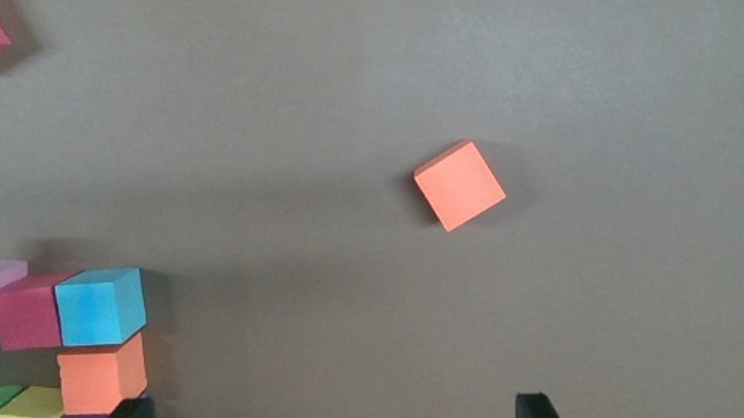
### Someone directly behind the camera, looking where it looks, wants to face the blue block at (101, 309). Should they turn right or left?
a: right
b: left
b

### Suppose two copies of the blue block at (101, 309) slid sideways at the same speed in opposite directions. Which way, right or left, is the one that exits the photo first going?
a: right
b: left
b

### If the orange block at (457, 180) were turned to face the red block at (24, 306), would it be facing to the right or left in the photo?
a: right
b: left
b

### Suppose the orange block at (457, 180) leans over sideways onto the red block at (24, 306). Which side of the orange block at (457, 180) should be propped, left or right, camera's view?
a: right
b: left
b

